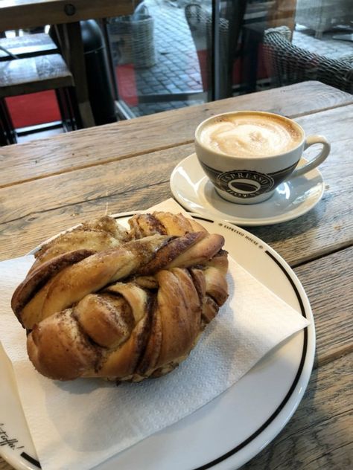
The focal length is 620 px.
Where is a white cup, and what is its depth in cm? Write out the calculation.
Position in the image: (258, 164)
Endpoints: (202, 166), (329, 149)
Size in pixels = √((329 - 202)² + (166 - 149)²) = 128 px
Physical size ≈ 11.7 cm
Distance from the camera = focal length · physical size / size in pixels = 620 · 11.7 / 128 = 56.7 cm
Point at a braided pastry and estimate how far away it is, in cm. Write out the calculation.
Position in the image: (123, 298)
Endpoints: (27, 337), (226, 256)
Size in pixels = √((226 - 27)² + (337 - 256)²) = 215 px
Physical size ≈ 14.2 cm
Distance from the camera = focal length · physical size / size in pixels = 620 · 14.2 / 215 = 40.9 cm
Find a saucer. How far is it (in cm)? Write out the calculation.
Position in the image: (244, 214)
Endpoints: (171, 190), (317, 202)
Size in pixels = √((317 - 171)² + (202 - 190)²) = 146 px
Physical size ≈ 14.1 cm
Distance from the camera = focal length · physical size / size in pixels = 620 · 14.1 / 146 = 59.9 cm
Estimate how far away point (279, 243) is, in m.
0.557
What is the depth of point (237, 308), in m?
0.473
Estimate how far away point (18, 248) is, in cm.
56.8
